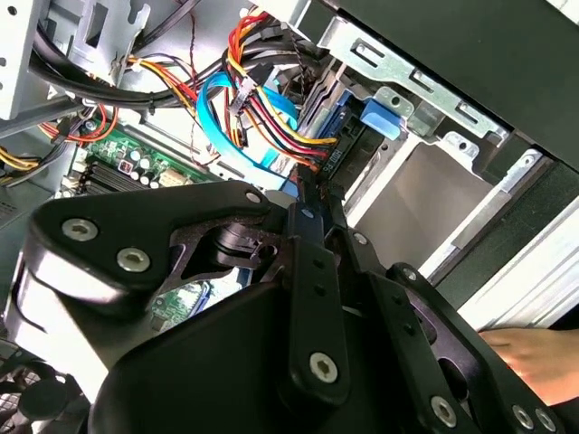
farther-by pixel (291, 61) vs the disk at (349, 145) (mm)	69
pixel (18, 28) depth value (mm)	135
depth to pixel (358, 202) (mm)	173
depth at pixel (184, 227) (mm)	87
